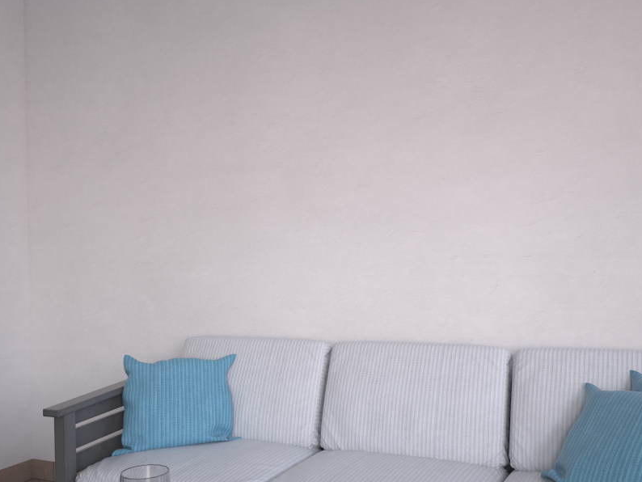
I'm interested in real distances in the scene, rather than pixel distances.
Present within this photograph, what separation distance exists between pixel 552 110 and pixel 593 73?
0.18 metres

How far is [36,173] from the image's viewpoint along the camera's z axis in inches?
141

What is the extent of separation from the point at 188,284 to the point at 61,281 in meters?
0.75

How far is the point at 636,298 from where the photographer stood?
94.0 inches

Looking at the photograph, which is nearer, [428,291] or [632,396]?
[632,396]

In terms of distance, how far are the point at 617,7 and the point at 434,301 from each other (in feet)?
3.93

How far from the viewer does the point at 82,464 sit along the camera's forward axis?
2.52 metres

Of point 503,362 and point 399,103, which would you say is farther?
point 399,103

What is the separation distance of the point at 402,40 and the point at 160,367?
153 cm

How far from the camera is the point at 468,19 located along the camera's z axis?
2.64m

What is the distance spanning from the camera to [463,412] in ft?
7.71

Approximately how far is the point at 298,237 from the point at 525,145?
3.18 ft

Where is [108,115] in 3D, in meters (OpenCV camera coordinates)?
(-1.00, -0.59, 3.38)

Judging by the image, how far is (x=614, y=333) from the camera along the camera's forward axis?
7.93ft

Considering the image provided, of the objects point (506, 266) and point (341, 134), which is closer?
point (506, 266)

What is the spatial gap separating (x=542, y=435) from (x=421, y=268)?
2.51 feet

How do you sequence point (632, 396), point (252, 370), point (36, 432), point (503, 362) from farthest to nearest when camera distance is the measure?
point (36, 432), point (252, 370), point (503, 362), point (632, 396)

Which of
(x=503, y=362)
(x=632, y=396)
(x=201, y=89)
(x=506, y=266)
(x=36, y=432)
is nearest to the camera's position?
(x=632, y=396)

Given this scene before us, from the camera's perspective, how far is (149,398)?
2587 mm

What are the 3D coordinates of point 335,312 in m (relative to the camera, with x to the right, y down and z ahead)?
(0.06, 0.29, 2.87)

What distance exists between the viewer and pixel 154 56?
3.27m

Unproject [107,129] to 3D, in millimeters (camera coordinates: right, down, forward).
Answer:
(-1006, -523, 3387)

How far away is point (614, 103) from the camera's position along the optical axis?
242cm
